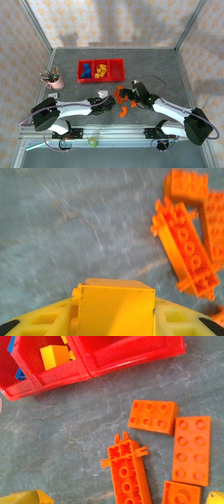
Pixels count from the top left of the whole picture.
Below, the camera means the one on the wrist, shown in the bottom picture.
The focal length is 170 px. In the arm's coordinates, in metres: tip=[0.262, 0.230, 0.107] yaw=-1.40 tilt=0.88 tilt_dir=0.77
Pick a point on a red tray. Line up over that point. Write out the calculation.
Red tray: at (125, 353)
Where the gripper would land: (171, 489)
Error right in the picture: about -0.030 m
Error up in the picture: about 0.145 m
Picture right, in the arm's axes = (cos(yaw), sin(yaw)) = (cos(-1.40), sin(-1.40)) = (0.170, -0.985)
Picture up, in the arm's axes = (-sin(yaw), cos(yaw)) = (0.985, 0.170)
Move = error right * picture right + error up * picture up = -0.030 * (0.170, -0.985) + 0.145 * (0.985, 0.170) = (0.138, 0.054) m
New position = tip + move = (0.262, 0.230) + (0.138, 0.054) = (0.400, 0.284) m
Length of the move = sqrt(0.138^2 + 0.054^2) = 0.148 m
Lined up already (within 0.02 m)? 0.148 >= 0.02, so no
